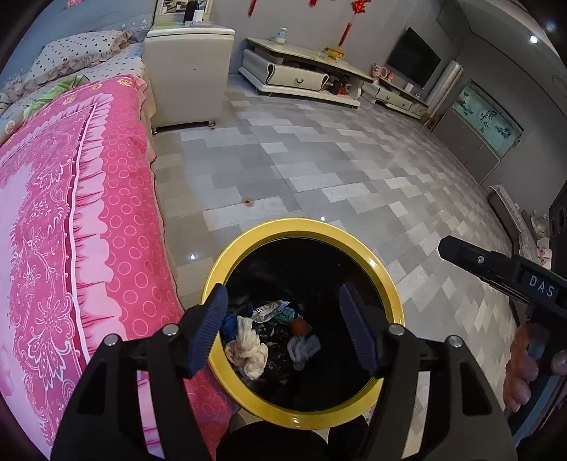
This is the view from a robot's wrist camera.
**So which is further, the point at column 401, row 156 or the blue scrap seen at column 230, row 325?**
The point at column 401, row 156

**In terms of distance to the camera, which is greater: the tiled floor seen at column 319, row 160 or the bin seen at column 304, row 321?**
The tiled floor

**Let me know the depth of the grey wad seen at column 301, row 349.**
389 millimetres

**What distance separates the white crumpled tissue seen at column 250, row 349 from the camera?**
354 millimetres

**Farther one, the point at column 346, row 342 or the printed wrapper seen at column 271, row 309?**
The printed wrapper seen at column 271, row 309

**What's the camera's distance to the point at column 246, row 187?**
951 millimetres

